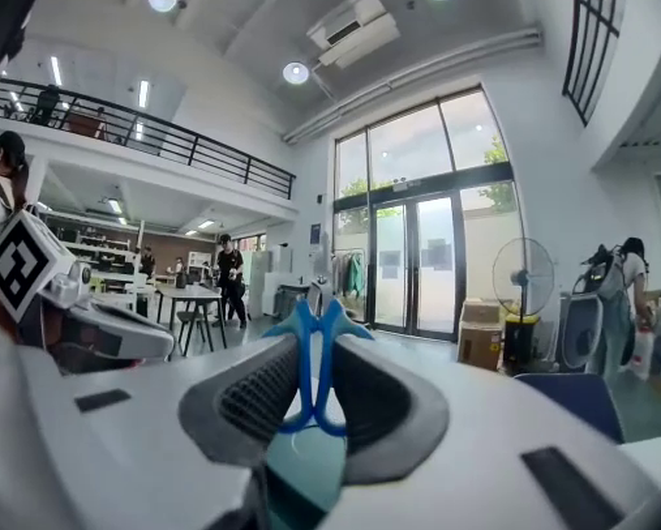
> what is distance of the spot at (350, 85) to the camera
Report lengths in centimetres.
Approximately 368.6 cm.
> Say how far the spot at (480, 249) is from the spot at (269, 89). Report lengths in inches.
Around 243.4 in, point to point.
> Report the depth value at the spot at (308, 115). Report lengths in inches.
Roughly 185.2 in.
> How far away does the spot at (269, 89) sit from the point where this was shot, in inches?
The camera is 156.4 in from the spot at (269, 89).
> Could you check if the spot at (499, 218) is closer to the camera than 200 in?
yes
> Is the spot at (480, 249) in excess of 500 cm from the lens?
no
